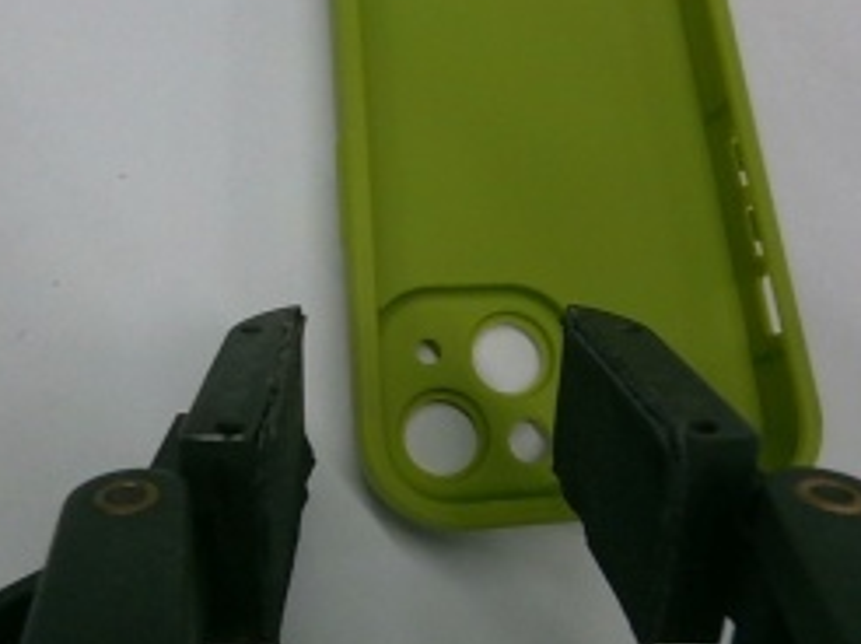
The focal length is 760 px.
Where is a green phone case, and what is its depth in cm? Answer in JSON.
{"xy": [554, 187], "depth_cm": 14.2}
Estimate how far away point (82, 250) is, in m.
0.13
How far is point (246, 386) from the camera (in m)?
0.08
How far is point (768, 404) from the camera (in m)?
0.13
